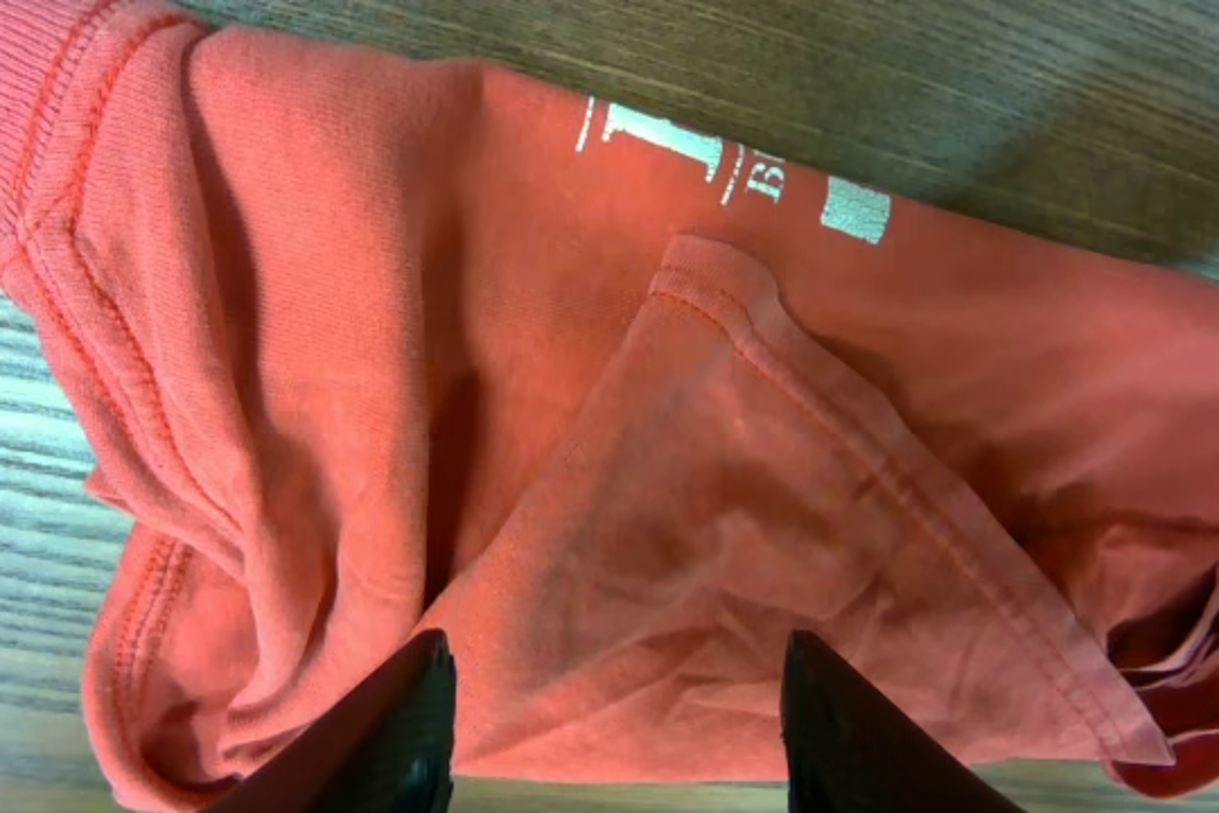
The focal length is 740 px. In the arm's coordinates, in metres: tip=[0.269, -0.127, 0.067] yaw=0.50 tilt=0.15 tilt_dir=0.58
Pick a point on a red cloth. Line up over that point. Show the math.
Red cloth: pixel (545, 382)
Where the gripper would land: (577, 460)
Error right in the image ≈ -0.005 m
Error up in the image ≈ 0.012 m
Image right, in the arm's axes = (cos(yaw), sin(yaw)) = (cos(0.50), sin(0.50)) = (0.878, 0.479)
Image up, in the arm's axes = (-sin(yaw), cos(yaw)) = (-0.479, 0.878)
Move = error right × image right + error up × image up = -0.005 × (0.878, 0.479) + 0.012 × (-0.479, 0.878) = (-0.010, 0.008) m
Goal = tip + move = (0.269, -0.127) + (-0.010, 0.008) = (0.259, -0.119) m
Length of the move = √((-0.010)² + 0.008²) = 0.013 m
Lined up before moving (within 0.02 m)? 0.013 < 0.02, so yes
